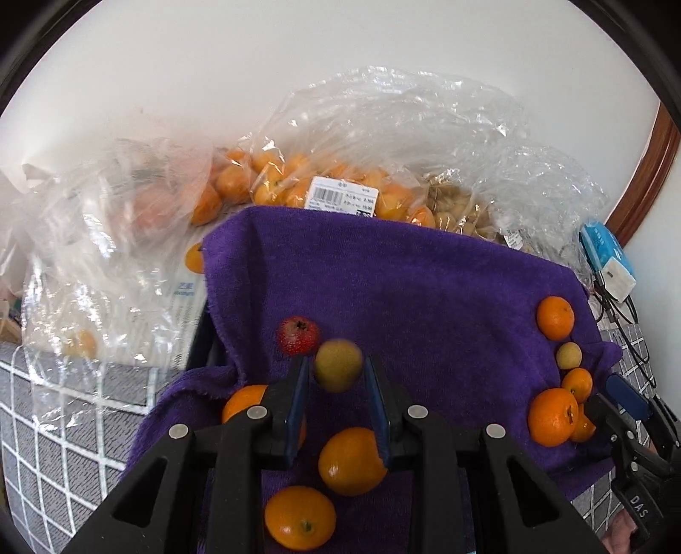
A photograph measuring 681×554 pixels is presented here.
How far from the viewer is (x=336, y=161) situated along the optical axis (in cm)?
21.0

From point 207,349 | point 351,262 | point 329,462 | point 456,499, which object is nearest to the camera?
point 456,499

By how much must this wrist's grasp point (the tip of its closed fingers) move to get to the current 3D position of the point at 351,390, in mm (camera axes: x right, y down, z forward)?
(9, 18, 8)

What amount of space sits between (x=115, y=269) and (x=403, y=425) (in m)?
0.19

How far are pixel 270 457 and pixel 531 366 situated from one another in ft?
0.65

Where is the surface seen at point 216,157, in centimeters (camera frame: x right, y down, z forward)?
(-11.2, -12.9, 20.2)

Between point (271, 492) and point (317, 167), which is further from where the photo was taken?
point (317, 167)

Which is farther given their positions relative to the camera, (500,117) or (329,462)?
(500,117)

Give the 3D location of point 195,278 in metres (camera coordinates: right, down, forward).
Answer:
(-0.101, -0.012, 0.167)

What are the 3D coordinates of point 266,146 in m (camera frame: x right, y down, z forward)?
(-0.062, -0.130, 0.198)

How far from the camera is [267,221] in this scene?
0.556 feet

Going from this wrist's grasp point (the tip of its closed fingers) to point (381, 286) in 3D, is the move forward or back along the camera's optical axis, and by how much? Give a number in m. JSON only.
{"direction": "forward", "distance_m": 0.052}

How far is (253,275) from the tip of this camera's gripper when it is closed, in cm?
7.6

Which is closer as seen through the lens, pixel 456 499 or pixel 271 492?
pixel 456 499

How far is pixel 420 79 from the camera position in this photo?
16.1cm

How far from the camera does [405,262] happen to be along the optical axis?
0.19 meters

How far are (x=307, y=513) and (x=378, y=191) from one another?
217 millimetres

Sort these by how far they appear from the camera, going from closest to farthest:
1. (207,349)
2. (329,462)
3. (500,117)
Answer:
(329,462) < (207,349) < (500,117)

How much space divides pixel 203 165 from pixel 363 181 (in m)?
0.14

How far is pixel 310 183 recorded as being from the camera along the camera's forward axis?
0.675ft

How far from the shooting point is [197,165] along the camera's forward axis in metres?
0.18

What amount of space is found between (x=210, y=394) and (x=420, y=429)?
90mm

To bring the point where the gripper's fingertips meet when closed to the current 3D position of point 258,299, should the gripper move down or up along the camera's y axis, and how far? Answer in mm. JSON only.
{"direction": "up", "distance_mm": 32}

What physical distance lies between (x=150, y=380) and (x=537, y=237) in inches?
14.41

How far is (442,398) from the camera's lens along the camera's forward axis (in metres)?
0.14

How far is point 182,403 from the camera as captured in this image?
92mm

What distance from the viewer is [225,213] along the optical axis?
21.7 cm
